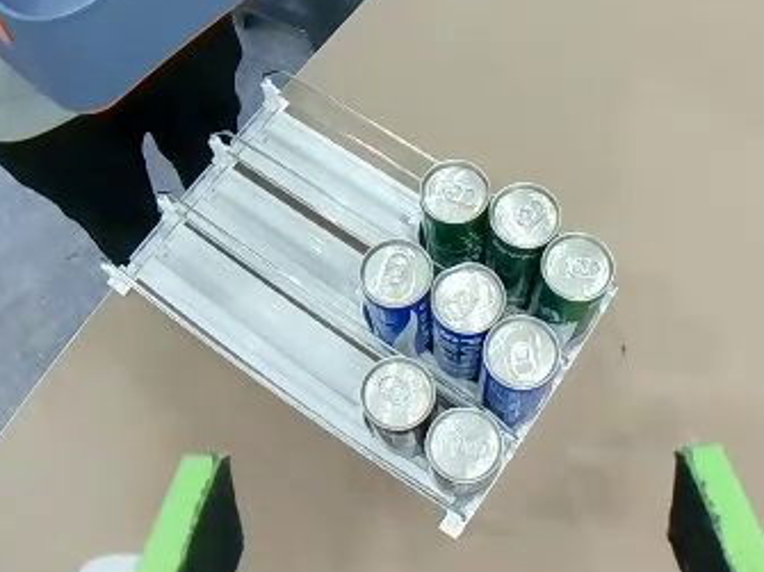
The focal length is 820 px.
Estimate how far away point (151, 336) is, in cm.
68.6
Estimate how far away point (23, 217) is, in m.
1.71
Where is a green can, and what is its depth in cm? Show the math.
Position in the image: (457, 188)
Edge pixels: (423, 214), (486, 214)
Size in the image = 486 − 423 = 63 px
Actual size ≈ 4.6 cm
Depth = focal length × actual size ÷ size in the image = 820 × 4.6 ÷ 63 = 59.9 cm
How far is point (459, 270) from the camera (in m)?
0.57
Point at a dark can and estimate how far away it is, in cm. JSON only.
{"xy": [523, 210], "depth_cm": 58.5}
